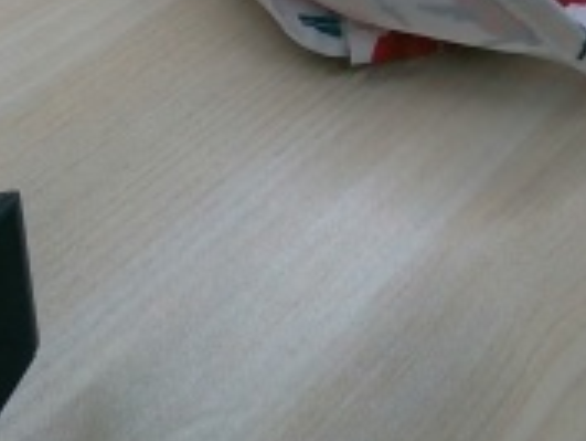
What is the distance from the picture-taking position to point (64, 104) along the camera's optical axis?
14.9cm

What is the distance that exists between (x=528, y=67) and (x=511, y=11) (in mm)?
36

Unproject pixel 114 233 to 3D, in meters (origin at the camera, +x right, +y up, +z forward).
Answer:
(-0.034, -0.002, 0.136)

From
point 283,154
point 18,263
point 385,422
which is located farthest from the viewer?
point 283,154

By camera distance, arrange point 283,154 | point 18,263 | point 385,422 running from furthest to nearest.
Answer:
point 283,154 > point 385,422 > point 18,263

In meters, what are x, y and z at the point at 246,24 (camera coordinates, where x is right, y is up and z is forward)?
(-0.011, 0.045, 0.164)

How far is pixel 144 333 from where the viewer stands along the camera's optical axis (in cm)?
12.7

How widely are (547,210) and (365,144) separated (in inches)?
1.54

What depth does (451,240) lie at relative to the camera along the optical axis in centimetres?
14.0

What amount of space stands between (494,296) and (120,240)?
0.231 feet

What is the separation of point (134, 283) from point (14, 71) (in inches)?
2.25

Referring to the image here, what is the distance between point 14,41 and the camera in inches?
6.16

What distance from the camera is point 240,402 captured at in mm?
122

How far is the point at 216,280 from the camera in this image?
133mm

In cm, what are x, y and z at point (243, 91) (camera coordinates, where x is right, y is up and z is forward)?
(-1.1, 2.8, 15.4)

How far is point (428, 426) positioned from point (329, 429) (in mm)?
17

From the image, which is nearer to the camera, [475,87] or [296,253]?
[296,253]

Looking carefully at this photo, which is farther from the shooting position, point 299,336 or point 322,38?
point 322,38

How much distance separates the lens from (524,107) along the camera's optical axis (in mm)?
157

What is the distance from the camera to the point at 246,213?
14.0 cm

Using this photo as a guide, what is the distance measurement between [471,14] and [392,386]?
2.74 inches

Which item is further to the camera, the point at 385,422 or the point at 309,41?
the point at 309,41

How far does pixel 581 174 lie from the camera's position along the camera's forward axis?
0.490 feet
